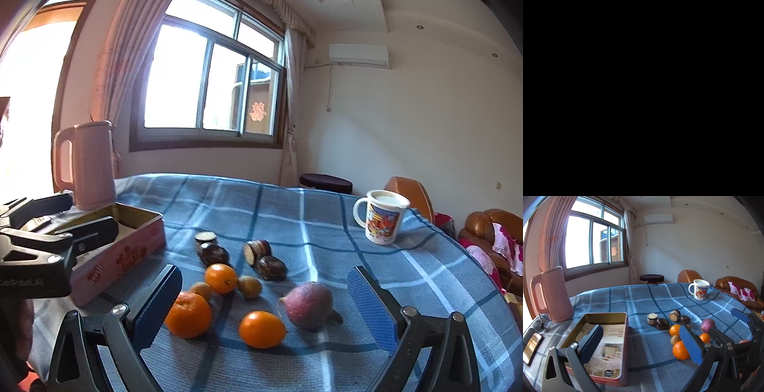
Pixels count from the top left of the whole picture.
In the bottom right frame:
range to the spot at (664, 284) ... 53 centimeters
range to the blue checked tablecloth at (628, 298) ... 44 centimeters
range to the spot at (605, 227) ... 138 centimeters
range to the spot at (694, 238) ... 177 centimeters
range to the spot at (712, 283) ... 205 centimeters
range to the spot at (579, 257) ... 106 centimeters
